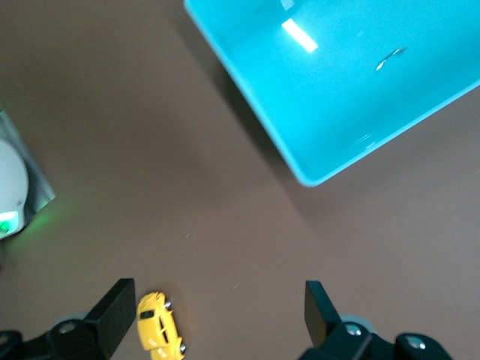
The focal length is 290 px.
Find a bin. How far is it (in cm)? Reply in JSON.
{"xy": [337, 91], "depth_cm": 36.8}
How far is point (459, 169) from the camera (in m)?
0.34
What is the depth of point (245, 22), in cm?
38.5
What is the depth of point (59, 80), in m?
0.45
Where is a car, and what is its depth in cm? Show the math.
Position in the image: (160, 331)
Edge pixels: (139, 335), (175, 323)
Apparent size = √((175 - 139)² + (335 - 323)²) = 38 px
Real size ≈ 5.2 cm
Depth = focal length × real size / apparent size = 290 × 5.2 / 38 = 39.7 cm
